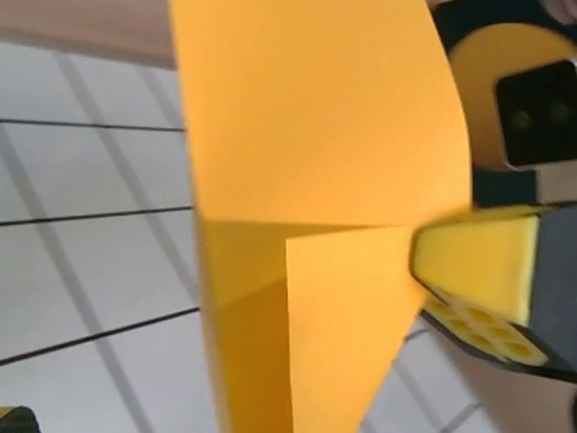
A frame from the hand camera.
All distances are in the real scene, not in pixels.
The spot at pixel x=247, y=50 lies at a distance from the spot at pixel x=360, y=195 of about 0.060 metres.
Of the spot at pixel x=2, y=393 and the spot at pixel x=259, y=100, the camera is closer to the spot at pixel x=259, y=100.
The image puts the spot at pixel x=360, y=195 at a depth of 0.184 metres.
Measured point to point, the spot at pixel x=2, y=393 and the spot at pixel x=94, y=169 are 0.218 metres apart.
